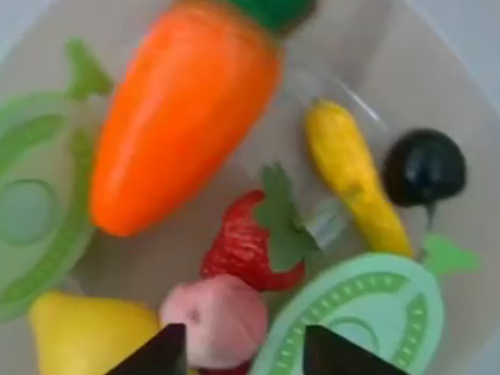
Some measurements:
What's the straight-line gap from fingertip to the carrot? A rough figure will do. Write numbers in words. Eight centimetres
